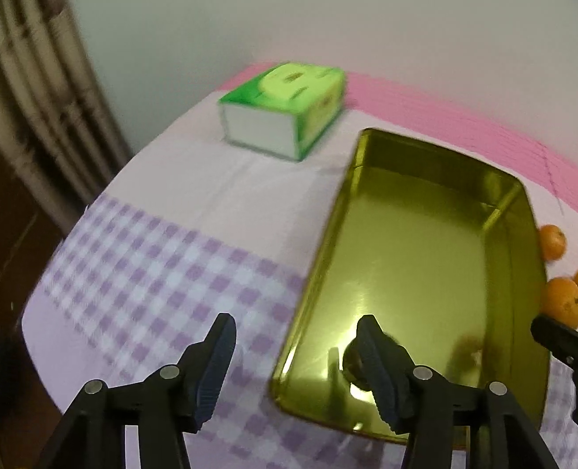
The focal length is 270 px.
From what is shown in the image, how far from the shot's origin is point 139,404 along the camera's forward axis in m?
0.06

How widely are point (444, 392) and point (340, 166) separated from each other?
236mm

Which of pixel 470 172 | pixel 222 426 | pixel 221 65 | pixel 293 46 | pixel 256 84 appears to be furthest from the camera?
pixel 221 65

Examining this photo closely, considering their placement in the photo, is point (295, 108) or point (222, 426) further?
point (295, 108)

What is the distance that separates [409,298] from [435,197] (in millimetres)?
112

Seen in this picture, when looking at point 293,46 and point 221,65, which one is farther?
point 221,65

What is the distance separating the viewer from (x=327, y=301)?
7.32 inches

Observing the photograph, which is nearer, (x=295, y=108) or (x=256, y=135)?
(x=295, y=108)

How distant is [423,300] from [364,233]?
73 millimetres

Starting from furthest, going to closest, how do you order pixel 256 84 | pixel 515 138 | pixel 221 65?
1. pixel 221 65
2. pixel 515 138
3. pixel 256 84

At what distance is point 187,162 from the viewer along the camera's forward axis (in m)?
0.29

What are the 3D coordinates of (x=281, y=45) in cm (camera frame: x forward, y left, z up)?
(41.7, 1.6, 35.4)

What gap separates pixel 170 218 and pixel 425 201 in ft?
0.79

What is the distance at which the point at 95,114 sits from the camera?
712 mm

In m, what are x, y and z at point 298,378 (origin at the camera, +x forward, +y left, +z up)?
(0.156, -0.006, -0.092)

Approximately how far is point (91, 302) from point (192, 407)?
0.20 meters

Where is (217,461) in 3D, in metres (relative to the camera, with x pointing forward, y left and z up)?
(0.125, 0.048, -0.145)

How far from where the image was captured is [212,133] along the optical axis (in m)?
0.32

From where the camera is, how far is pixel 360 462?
4.79 inches

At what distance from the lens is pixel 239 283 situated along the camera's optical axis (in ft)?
0.64

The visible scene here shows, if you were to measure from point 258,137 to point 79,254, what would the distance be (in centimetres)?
23.0

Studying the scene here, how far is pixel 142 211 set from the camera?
25.0 cm

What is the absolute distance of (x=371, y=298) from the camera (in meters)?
0.18
